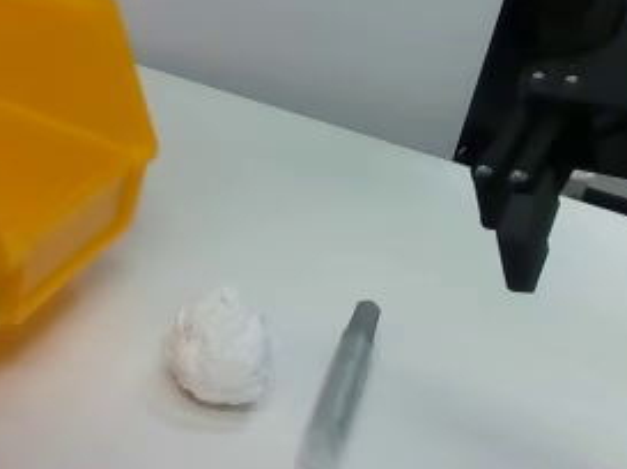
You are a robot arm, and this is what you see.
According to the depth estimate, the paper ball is 52.5 cm from the camera.
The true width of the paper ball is 3.9 cm.
